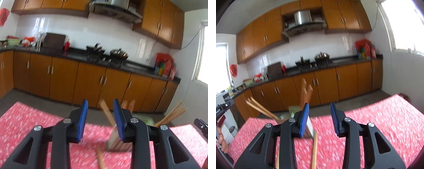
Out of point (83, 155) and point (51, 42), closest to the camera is point (83, 155).
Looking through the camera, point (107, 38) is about 175 centimeters away.
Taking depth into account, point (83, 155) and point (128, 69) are 135 centimeters apart.
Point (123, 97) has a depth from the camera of 159 centimeters.
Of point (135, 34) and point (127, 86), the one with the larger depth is point (135, 34).
